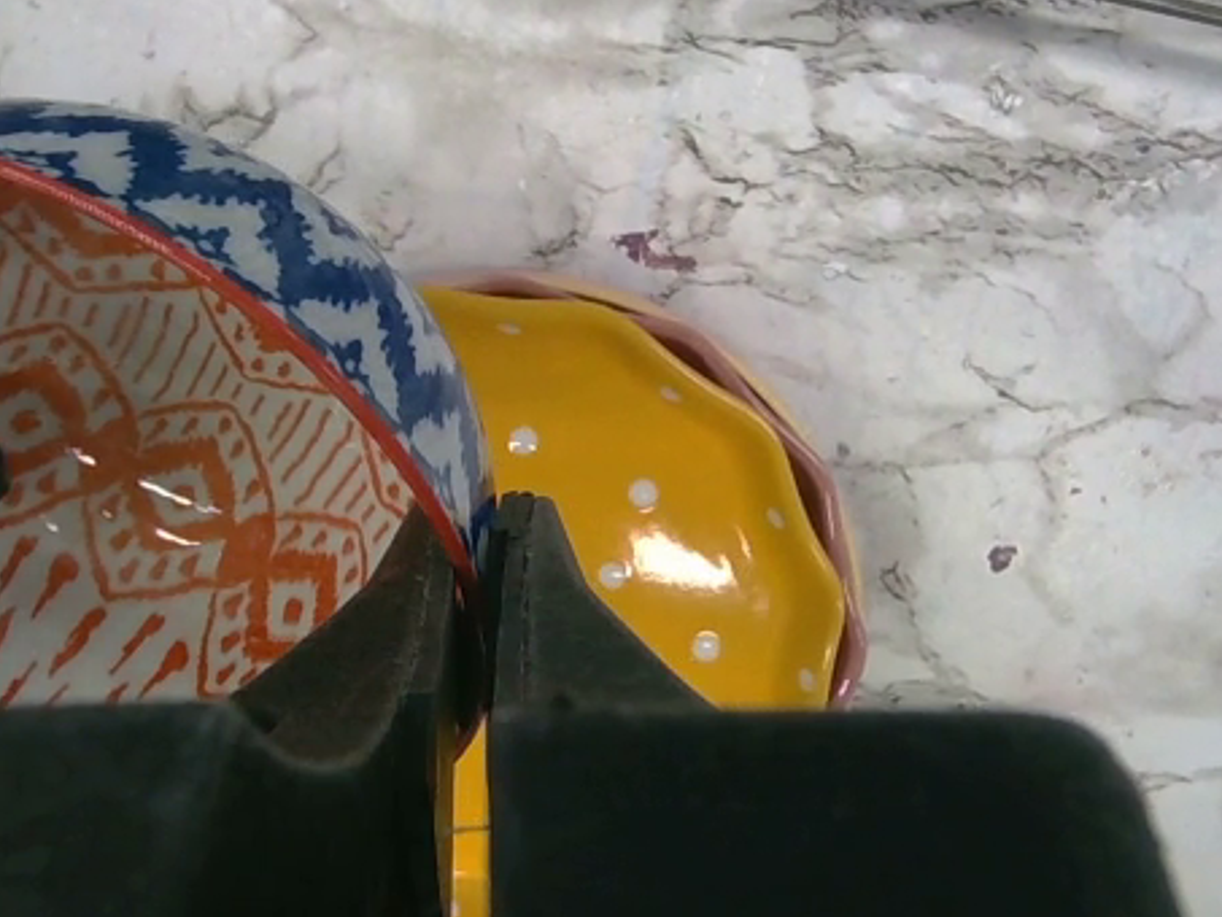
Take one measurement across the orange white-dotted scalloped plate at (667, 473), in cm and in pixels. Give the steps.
True span: about 14.0 cm
Edge pixels: (465, 291), (835, 661)
Apparent span = sqrt((835 - 465)^2 + (661 - 291)^2) = 523 px
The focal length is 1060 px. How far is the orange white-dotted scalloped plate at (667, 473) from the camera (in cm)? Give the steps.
Distance from the camera = focal length * true span / apparent span = 1060 * 14.0 / 523 = 28.4 cm
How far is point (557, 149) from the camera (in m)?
0.326
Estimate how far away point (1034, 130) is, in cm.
30.8
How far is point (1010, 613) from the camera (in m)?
0.336
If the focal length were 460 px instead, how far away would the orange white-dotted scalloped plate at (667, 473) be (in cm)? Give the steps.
Distance from the camera = focal length * true span / apparent span = 460 * 14.0 / 523 = 12.3 cm
